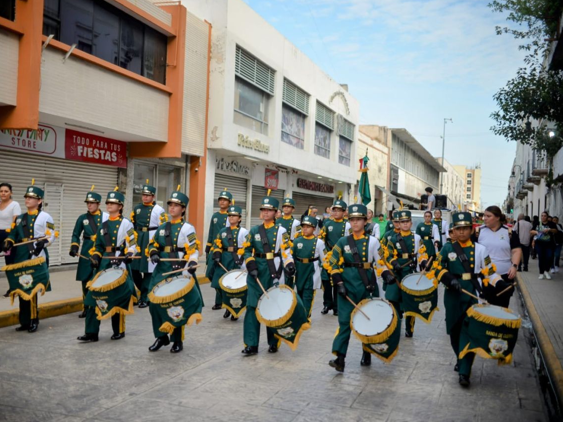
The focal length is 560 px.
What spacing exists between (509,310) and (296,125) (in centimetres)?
2030

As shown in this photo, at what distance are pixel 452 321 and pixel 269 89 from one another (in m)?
17.2

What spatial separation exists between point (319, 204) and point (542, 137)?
1610 cm

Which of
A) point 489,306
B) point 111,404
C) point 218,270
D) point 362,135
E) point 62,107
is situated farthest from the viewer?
point 362,135

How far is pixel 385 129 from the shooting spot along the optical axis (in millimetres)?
45484

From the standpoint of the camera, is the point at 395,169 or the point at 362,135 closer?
the point at 362,135

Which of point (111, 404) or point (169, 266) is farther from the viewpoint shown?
point (169, 266)

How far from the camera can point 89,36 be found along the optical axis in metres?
13.0

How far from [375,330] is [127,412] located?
2.64 m

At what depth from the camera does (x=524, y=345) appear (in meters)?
8.25

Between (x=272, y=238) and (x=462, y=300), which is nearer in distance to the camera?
(x=462, y=300)

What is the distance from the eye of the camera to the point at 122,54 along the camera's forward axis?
14.3 meters

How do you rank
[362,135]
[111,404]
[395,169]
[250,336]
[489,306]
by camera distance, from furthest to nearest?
[395,169] → [362,135] → [250,336] → [489,306] → [111,404]

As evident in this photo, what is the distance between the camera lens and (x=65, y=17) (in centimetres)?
1223

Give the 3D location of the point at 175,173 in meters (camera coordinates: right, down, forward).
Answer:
(-3.44, -1.22, 18.08)

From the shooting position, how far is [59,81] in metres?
11.9

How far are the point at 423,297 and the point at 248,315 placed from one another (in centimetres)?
254

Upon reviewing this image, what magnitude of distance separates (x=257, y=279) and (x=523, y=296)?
8.95m

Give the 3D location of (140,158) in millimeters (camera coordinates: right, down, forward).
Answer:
(-4102, -1537, 16141)

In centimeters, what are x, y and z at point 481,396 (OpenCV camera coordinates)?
(195, 182, 552)

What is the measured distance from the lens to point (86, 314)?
23.9 ft

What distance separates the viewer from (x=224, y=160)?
20245 mm

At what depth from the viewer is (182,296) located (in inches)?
260
